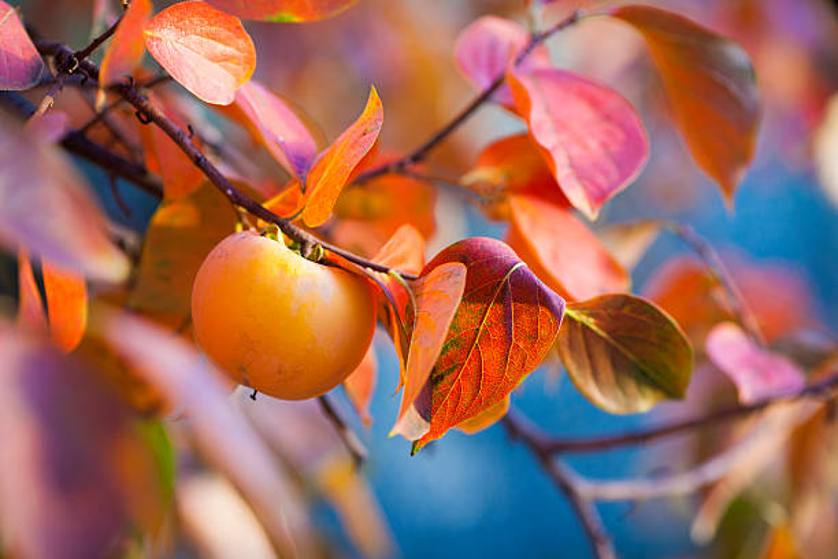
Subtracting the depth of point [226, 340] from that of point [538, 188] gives 5.8 in.
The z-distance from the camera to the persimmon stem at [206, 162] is 15.2 in.
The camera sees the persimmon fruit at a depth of 14.6 in.
